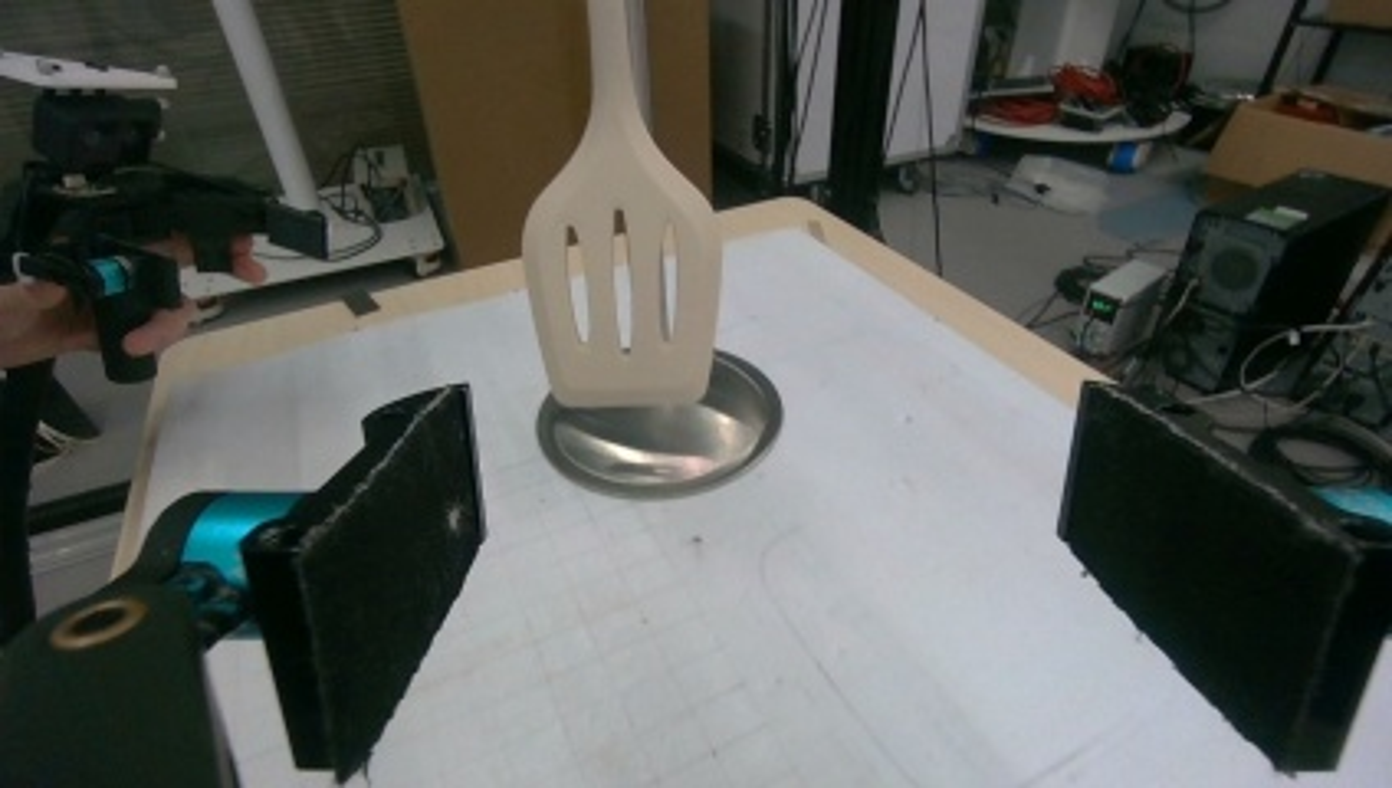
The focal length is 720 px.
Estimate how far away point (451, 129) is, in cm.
171.3
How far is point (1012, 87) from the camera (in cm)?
262.4
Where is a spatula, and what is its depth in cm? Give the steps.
Location: (615, 188)
Edge pixels: (533, 203), (707, 203)
Apparent size = 707 − 533 = 174 px
True size ≈ 7.0 cm
Distance = focal length × true size / apparent size = 720 × 7.0 / 174 = 29.0 cm
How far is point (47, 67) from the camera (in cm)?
33.1
